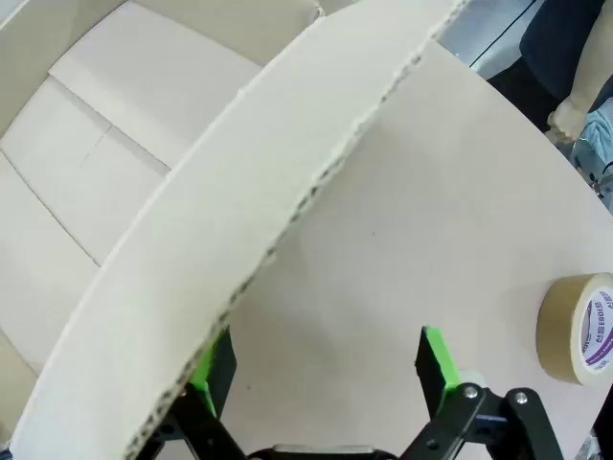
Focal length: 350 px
Measure the straight-line distance from pixel x=535, y=216 to the tape roll at x=578, y=328. In inches, please.
I get 4.7 inches.

Does pixel x=249, y=419 or pixel x=102, y=46 sit farther from the camera?
Pixel x=102, y=46, I'd say.

Need to know if the tape roll at x=578, y=328 is further from the camera than pixel x=535, y=216.
No.

Checking: how far is pixel x=398, y=114 from my camera right now (inches)?
That's 11.3 inches.

